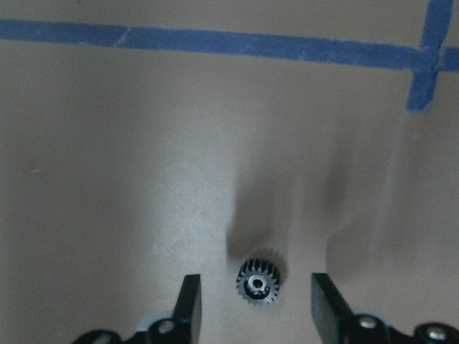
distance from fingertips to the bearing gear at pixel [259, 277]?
I'd put it at 0.009 metres.
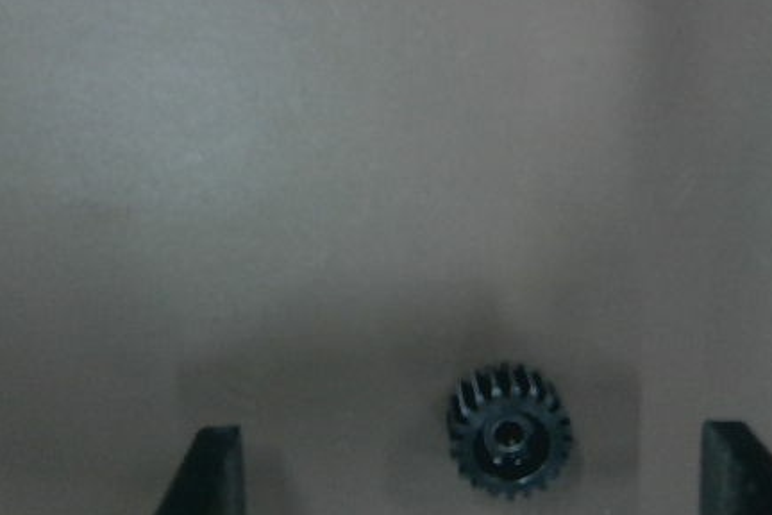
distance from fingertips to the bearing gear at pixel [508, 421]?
I'd put it at 0.013 metres.
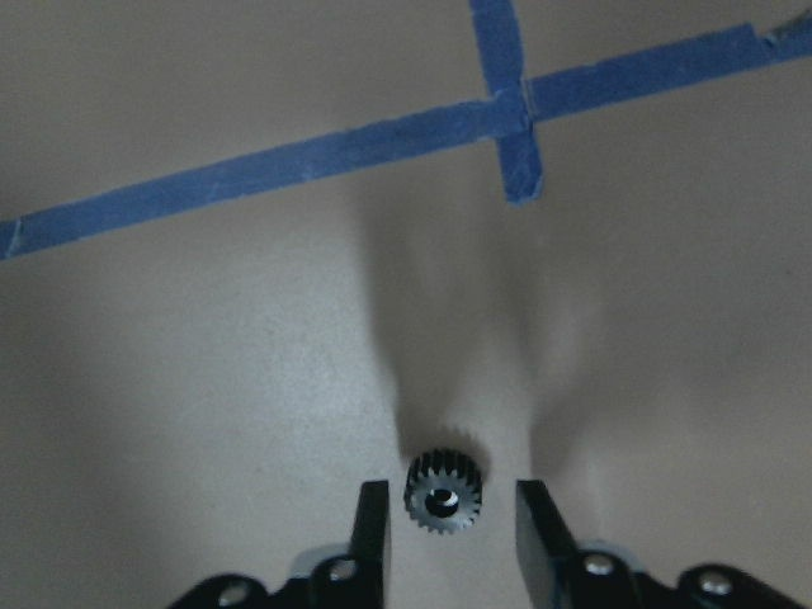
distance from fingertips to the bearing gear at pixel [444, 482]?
I'd put it at 0.010 metres.
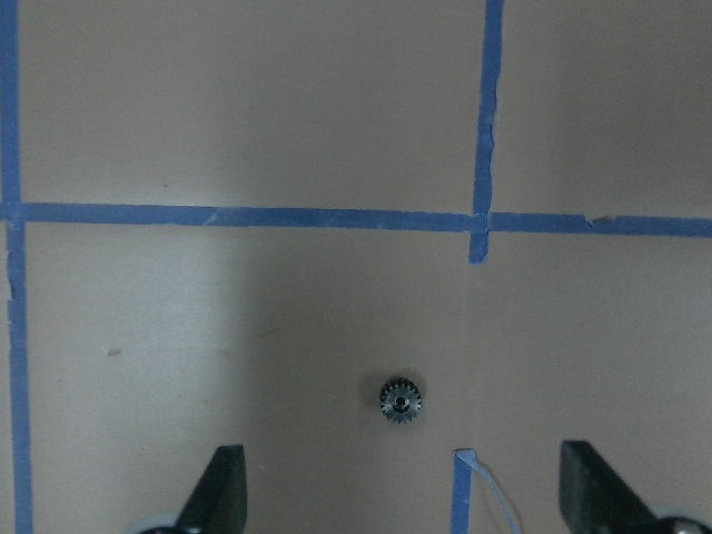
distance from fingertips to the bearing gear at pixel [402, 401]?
I'd put it at 0.114 metres.
